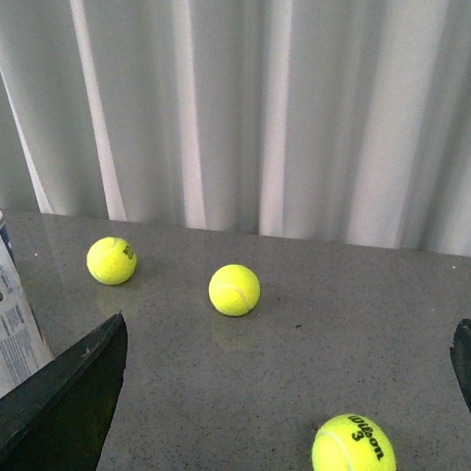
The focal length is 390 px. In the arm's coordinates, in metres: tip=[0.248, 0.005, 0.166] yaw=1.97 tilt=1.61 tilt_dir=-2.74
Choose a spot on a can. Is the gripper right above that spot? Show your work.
Can: at (6, 347)
Going straight down, the gripper lands: below the image
Error right in the image ≈ -0.220 m
Error up in the image ≈ 0.168 m
Image right, in the arm's axes = (cos(yaw), sin(yaw)) = (cos(1.97), sin(1.97)) = (-0.389, 0.921)
Image up, in the arm's axes = (-sin(yaw), cos(yaw)) = (-0.921, -0.389)
Move = error right * image right + error up * image up = -0.220 * (-0.389, 0.921) + 0.168 * (-0.921, -0.389) = (-0.069, -0.268) m
New position = tip + move = (0.248, 0.005) + (-0.069, -0.268) = (0.179, -0.263) m
Length of the move = sqrt((-0.069)^2 + (-0.268)^2) = 0.277 m
Lined up (within 0.02 m)? 0.277 >= 0.02, so no
